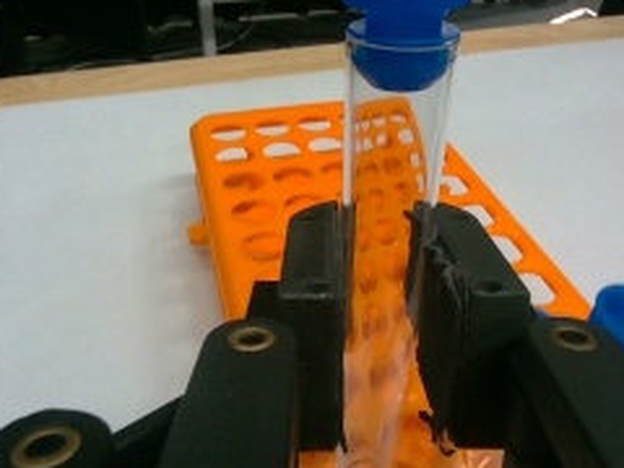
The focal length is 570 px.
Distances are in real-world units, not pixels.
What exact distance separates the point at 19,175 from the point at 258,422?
0.327m

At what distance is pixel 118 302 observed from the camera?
0.855 ft

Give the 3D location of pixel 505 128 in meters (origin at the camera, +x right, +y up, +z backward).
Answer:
(0.136, 0.074, -0.393)

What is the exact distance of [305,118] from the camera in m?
0.300

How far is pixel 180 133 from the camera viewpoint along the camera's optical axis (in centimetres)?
37.5

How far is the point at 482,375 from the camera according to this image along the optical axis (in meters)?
0.078

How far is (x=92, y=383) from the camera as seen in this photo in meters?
0.227

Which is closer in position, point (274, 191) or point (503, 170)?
point (274, 191)

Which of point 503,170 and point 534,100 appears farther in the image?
point 534,100

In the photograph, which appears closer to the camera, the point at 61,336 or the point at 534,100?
the point at 61,336

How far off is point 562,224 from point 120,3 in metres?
1.578

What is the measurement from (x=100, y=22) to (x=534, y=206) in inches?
65.78

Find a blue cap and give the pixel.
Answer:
[404,37]

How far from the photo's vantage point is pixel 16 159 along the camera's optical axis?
1.138 ft

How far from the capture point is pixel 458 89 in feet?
1.438

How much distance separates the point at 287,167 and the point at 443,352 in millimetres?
190

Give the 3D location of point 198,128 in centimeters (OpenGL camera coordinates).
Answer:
(-5.7, 5.3, -28.6)

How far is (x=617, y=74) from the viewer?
0.470m
